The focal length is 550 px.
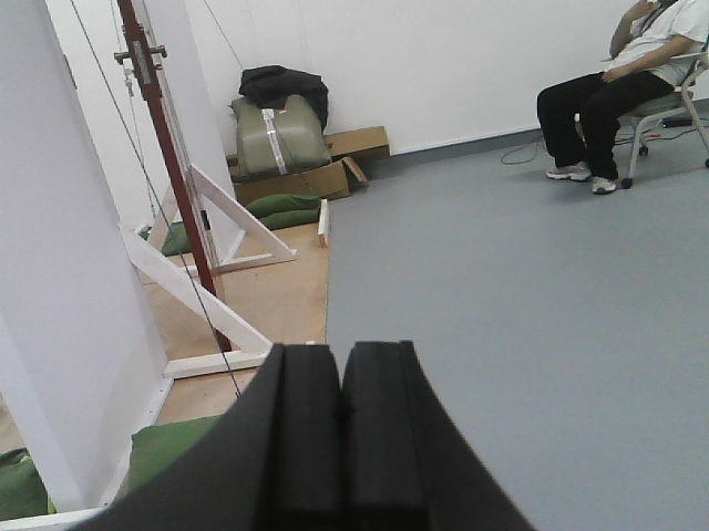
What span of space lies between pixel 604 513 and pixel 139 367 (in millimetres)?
1304

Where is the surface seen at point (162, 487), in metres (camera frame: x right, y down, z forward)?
(-0.024, 0.033, 0.073)

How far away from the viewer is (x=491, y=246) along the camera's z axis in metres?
2.479

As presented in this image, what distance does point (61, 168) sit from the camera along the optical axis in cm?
146.1

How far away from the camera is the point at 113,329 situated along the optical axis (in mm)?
1585

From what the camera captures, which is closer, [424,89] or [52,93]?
[52,93]

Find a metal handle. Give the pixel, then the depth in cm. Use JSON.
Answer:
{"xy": [140, 53], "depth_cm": 147.2}

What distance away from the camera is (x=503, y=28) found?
3.780 metres

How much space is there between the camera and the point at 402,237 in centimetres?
279.2

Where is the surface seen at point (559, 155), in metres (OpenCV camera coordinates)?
(1.249, -0.489, 3.146)

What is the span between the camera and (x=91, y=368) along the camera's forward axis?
1.429 metres

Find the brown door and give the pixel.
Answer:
(178, 189)

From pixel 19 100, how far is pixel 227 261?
5.062ft

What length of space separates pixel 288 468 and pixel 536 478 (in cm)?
132.2

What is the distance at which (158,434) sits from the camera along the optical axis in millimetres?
1324

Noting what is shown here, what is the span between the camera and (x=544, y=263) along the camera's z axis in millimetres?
2222

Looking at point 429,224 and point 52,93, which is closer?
point 52,93

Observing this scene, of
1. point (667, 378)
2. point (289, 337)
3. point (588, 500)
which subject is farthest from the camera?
point (289, 337)

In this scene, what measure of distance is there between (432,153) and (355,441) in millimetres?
4167
